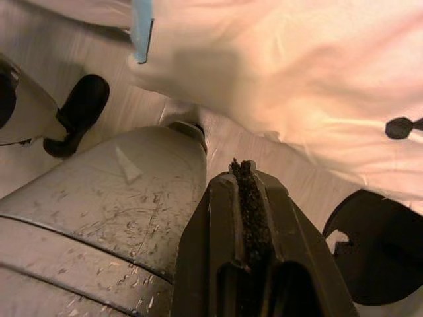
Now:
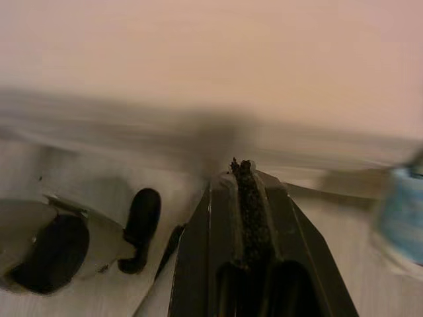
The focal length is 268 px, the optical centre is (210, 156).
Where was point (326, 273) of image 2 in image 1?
on the gripper
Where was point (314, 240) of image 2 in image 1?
on the gripper
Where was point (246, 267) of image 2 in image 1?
on the gripper
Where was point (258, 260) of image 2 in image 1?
on the gripper
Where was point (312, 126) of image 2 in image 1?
out of view
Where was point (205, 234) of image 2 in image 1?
on the gripper
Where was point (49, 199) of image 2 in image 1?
out of view
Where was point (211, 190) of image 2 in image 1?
on the gripper
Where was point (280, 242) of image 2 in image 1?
on the gripper
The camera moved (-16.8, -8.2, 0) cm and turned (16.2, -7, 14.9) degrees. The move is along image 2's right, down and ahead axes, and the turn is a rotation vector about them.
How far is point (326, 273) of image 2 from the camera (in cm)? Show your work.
Match in image 1: it moves with the camera, so can't triangulate
Depth by eye ≈ 6.1 cm
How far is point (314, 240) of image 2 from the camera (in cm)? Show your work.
Match in image 1: it moves with the camera, so can't triangulate
Depth by eye ≈ 6.8 cm
